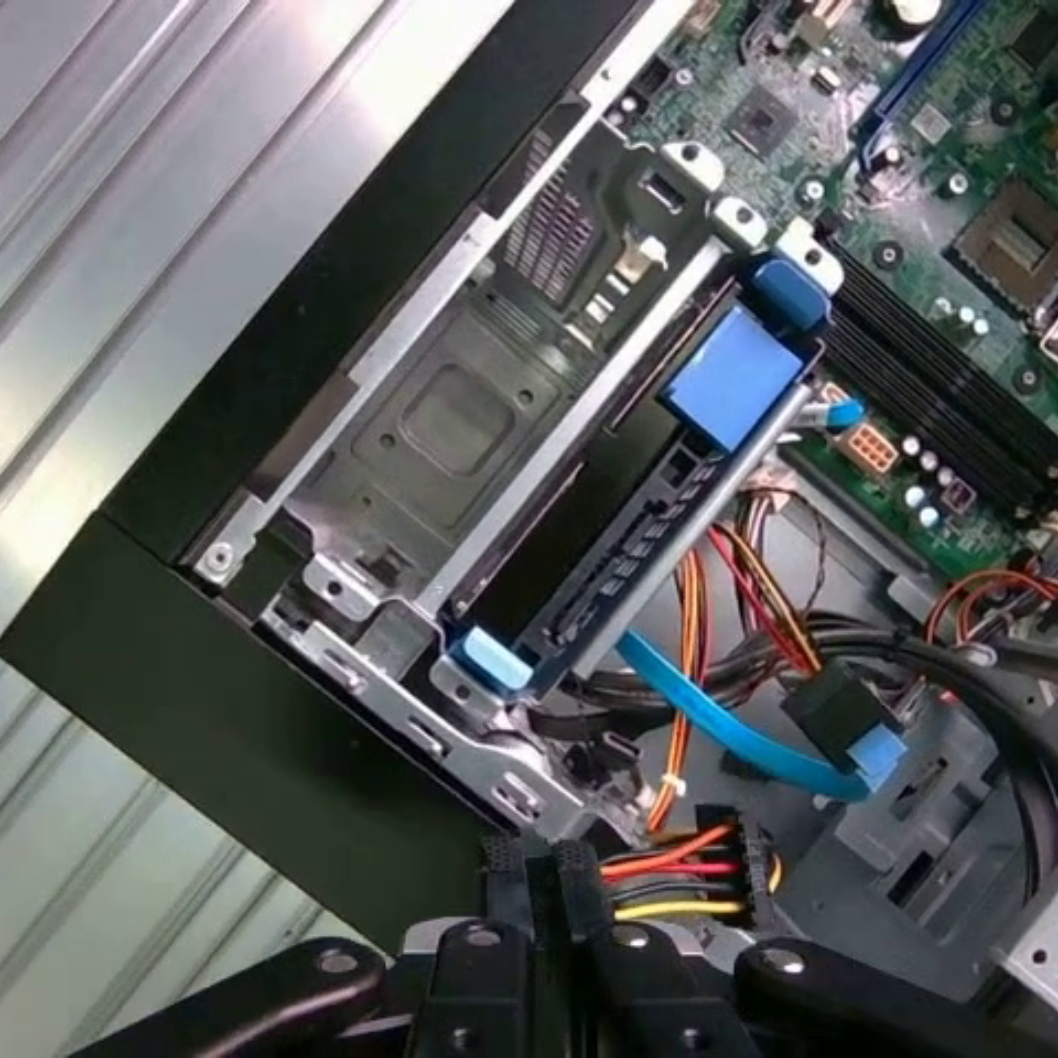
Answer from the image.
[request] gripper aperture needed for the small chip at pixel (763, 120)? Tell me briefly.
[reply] About 1 inch, judging by the image.
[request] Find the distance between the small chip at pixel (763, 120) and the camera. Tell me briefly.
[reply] 13 inches from the camera.
